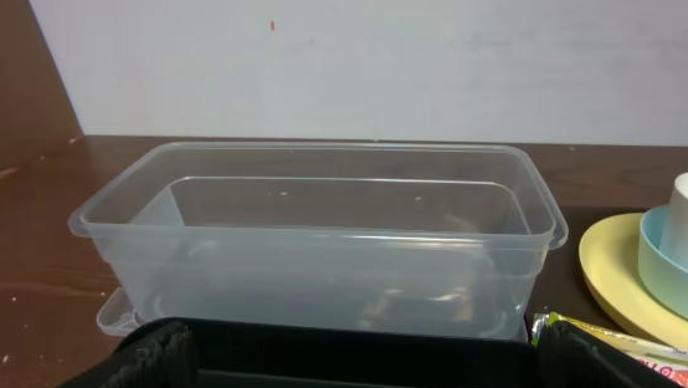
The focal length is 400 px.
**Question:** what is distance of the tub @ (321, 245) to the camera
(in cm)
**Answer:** 24.2 centimeters

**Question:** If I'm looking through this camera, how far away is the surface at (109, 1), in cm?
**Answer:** 59.8 centimeters

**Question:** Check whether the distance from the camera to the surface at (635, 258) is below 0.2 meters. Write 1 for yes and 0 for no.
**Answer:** 0

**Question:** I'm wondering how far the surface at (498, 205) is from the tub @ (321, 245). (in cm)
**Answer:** 18.3 centimeters

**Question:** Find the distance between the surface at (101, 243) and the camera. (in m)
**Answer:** 0.272 meters

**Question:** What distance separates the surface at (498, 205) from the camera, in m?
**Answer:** 0.346 meters

